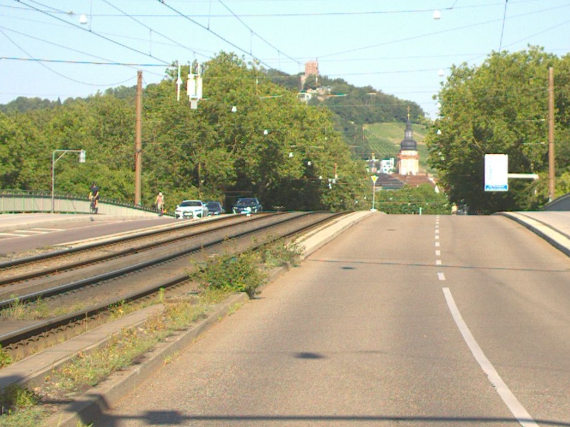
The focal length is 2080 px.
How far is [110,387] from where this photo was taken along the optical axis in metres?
16.3

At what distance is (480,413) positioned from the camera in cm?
1586

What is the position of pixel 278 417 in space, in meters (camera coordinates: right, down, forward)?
(-0.05, 1.53, 15.72)

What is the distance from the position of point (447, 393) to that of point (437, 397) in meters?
0.37

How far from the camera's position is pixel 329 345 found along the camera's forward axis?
77.7 ft

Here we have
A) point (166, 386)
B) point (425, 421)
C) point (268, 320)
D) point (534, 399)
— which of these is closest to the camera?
point (425, 421)

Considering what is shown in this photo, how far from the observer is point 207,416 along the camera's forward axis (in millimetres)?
15689

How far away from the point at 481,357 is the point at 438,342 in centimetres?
250

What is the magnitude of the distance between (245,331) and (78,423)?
472 inches

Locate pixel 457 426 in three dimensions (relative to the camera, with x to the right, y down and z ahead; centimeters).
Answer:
(124, 153, 1498)

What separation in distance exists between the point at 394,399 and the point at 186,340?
17.9 ft

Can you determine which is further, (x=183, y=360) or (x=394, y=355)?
(x=394, y=355)

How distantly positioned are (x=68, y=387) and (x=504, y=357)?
273 inches

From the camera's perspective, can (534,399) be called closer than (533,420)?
No

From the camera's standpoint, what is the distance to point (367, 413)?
52.2 feet

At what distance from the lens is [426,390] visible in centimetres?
1799

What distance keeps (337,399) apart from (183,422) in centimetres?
212

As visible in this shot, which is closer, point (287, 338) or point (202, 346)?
point (202, 346)

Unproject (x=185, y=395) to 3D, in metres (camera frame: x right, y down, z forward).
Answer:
(-0.85, 1.53, 17.64)

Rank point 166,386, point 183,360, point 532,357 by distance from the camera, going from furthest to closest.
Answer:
point 532,357 > point 183,360 > point 166,386

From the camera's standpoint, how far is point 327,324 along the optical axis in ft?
90.1

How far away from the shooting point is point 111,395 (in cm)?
1597

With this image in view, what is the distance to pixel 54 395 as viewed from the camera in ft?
50.7
